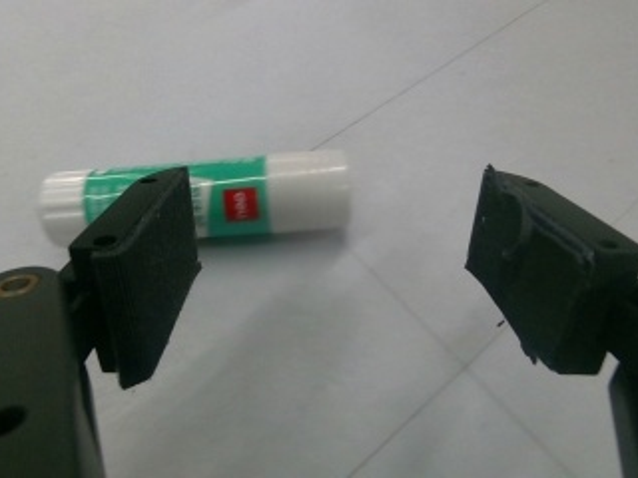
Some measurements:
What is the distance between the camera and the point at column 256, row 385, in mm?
around 128 mm
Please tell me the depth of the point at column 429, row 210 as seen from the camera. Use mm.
around 158 mm
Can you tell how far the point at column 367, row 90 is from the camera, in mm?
around 188 mm
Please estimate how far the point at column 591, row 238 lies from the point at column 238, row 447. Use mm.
around 101 mm
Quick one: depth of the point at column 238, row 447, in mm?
around 120 mm
